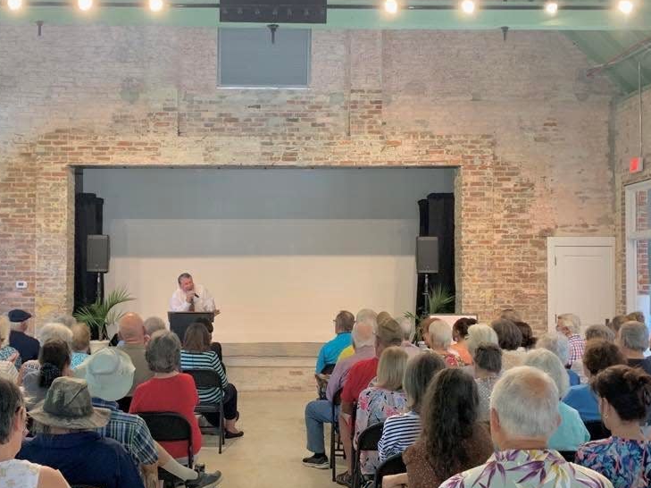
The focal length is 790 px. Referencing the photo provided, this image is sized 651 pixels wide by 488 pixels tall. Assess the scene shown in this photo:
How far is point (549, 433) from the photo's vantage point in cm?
227

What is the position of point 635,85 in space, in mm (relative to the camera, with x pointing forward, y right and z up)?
(10387, 3858, 1977)

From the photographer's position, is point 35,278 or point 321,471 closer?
point 321,471

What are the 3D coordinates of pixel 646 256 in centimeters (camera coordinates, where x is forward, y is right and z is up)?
(1061, 412, -18)

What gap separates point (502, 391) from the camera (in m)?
2.30

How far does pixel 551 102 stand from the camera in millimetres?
10755

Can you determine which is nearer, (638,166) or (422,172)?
(638,166)

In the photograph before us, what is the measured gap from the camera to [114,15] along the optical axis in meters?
7.33

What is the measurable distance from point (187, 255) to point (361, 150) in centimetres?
352

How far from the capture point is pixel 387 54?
1058cm

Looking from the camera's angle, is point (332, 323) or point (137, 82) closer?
point (137, 82)

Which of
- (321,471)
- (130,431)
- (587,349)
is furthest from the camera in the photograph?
(321,471)

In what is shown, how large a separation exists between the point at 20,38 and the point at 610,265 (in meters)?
8.25

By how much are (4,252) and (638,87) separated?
8227mm

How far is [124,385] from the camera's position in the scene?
12.5 ft

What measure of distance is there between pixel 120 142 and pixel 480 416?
8.15 metres

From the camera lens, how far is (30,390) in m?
3.58

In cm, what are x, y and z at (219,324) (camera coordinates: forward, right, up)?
(1233, -168, -127)

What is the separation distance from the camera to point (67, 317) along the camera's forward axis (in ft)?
23.2

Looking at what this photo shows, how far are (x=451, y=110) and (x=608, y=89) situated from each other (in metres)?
2.08

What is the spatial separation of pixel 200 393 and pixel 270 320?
596 cm

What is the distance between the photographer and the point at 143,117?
1018 cm

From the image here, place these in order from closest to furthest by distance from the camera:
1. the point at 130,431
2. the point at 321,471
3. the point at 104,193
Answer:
the point at 130,431
the point at 321,471
the point at 104,193
